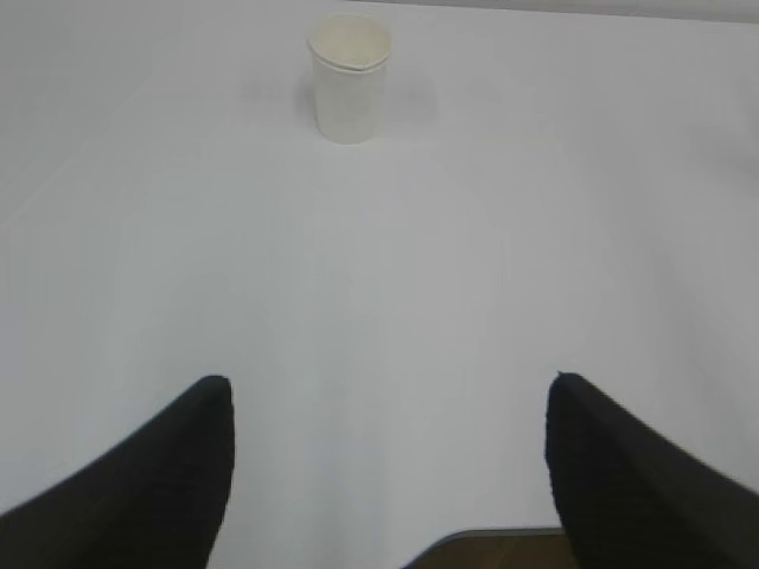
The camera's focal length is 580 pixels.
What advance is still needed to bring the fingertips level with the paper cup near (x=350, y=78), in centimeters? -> Around 38.0 centimeters to go.
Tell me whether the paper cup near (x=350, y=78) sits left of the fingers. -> yep
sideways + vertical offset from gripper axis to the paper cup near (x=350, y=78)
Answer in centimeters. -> Shift 2.8 centimeters left and 4.5 centimeters up.
